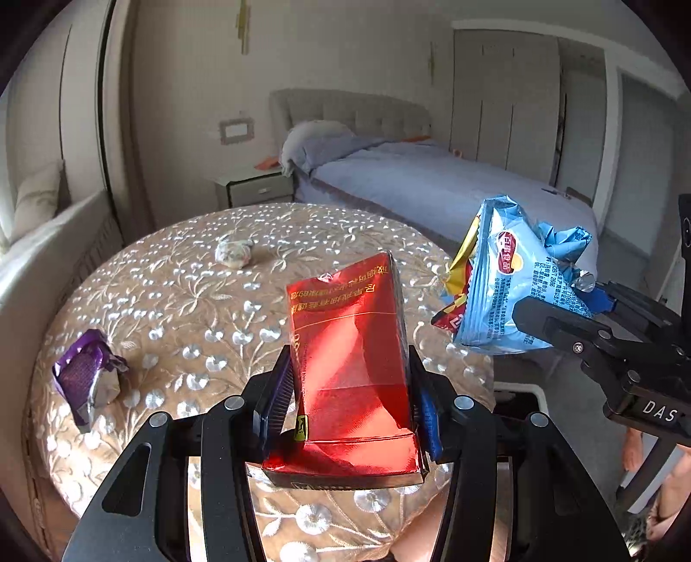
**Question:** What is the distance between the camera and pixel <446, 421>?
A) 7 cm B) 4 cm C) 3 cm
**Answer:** A

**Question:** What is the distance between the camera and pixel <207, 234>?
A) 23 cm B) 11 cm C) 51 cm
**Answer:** C

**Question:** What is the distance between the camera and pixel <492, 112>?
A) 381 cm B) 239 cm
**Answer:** B

